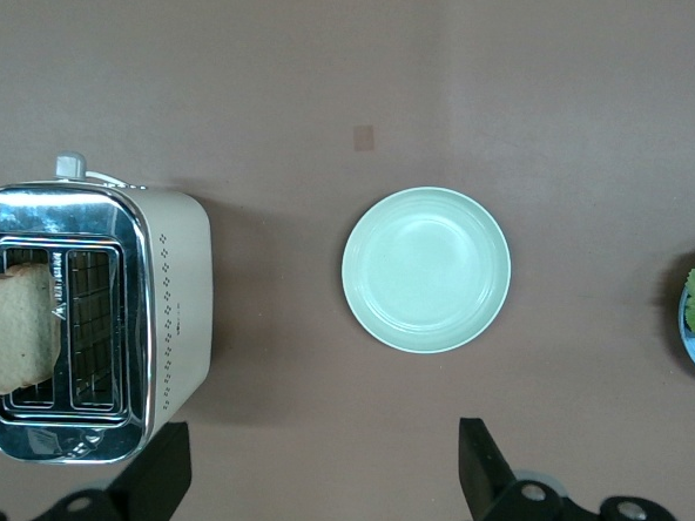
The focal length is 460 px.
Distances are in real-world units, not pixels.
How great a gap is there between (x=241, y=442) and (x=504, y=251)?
41.0 cm

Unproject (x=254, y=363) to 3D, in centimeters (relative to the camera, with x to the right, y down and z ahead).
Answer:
(-11.8, 13.0, 57.8)

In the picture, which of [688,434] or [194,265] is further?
[688,434]

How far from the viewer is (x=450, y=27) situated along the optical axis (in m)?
0.527

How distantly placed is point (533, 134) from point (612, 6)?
0.170 m

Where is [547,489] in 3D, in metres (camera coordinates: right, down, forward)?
(0.046, 0.053, 0.103)

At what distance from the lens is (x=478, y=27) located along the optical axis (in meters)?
0.526

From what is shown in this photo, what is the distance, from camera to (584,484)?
587 mm

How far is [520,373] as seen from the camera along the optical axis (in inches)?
22.52

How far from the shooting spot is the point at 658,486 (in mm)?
585

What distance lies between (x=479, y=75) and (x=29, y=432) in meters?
0.586

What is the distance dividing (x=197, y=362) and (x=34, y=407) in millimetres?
153

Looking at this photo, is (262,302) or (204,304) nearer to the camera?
(204,304)

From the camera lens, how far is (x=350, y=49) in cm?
53.3

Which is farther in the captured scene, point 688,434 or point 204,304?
point 688,434

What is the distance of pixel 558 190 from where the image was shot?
0.546 m

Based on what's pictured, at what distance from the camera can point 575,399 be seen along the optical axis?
0.574 meters

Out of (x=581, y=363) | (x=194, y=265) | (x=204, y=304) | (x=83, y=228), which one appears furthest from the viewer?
(x=581, y=363)

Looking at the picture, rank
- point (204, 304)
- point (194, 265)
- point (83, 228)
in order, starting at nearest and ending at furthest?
point (83, 228), point (194, 265), point (204, 304)

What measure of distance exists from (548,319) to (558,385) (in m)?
0.087

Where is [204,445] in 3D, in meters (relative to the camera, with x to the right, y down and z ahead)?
(-0.185, 0.240, 0.593)

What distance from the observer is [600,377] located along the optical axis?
57.0cm

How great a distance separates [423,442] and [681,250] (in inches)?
15.86
